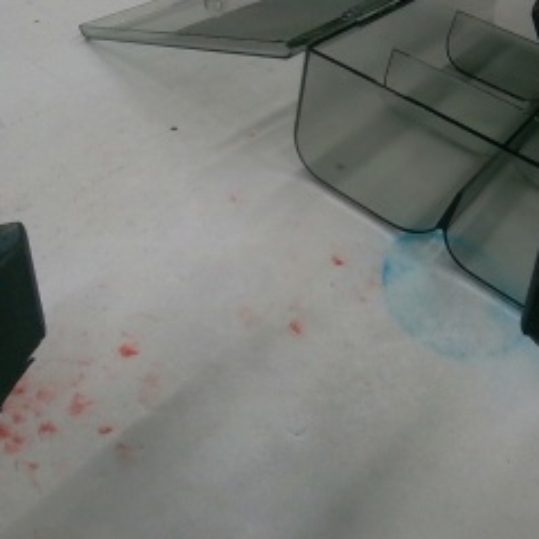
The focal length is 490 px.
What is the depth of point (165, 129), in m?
0.189
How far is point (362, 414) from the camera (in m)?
0.124
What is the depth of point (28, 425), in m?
0.114
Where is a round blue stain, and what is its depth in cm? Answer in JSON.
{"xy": [445, 308], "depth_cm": 14.8}
